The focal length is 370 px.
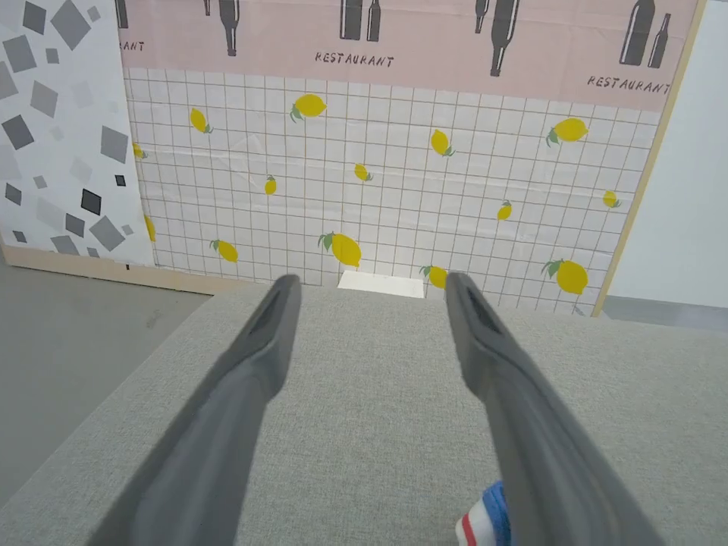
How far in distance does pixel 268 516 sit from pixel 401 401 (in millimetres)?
130

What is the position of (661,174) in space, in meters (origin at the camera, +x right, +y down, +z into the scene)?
(0.806, -0.268, 0.977)

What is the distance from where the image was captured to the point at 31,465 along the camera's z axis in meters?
0.645

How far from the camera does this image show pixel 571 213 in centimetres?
88.9

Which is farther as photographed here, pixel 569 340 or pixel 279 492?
pixel 569 340

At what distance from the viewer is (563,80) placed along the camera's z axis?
773 millimetres

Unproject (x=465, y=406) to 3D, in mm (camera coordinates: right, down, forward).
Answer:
(84, 110, 309)

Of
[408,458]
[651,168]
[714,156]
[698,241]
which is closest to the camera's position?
[408,458]

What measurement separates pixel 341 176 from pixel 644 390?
74.5cm

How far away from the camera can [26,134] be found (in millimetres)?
978

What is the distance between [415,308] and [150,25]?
0.900 meters

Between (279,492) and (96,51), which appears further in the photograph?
(96,51)

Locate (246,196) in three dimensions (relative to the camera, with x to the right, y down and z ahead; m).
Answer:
(-0.312, -0.205, 0.971)

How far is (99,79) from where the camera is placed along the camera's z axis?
0.877 metres

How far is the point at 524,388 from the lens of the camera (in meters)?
0.071

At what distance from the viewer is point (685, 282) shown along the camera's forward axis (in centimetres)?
110.5

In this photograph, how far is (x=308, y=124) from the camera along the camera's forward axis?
0.869 metres

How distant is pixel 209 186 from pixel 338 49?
47.9 cm

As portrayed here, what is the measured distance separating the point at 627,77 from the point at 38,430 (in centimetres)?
142.6

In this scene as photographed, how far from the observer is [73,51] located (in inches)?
33.59

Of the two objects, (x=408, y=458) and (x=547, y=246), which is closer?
(x=408, y=458)

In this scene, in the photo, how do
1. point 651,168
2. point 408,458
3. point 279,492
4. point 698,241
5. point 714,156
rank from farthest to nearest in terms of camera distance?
point 698,241 → point 714,156 → point 651,168 → point 408,458 → point 279,492

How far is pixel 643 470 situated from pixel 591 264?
0.793 metres
